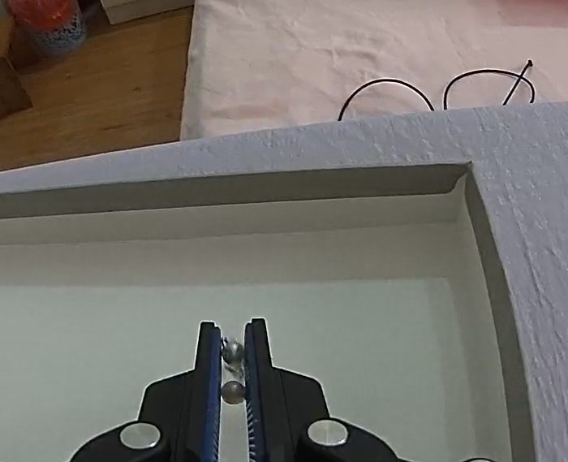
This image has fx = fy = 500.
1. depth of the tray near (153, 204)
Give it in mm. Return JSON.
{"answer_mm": 189}
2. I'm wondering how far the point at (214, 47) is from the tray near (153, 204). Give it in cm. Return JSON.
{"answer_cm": 68.5}
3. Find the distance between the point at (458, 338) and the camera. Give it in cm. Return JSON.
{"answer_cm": 16.1}
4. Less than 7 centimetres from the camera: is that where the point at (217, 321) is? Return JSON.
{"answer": false}
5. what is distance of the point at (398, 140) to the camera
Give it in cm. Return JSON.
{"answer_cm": 22.0}
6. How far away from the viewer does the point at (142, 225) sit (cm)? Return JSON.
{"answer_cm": 19.4}
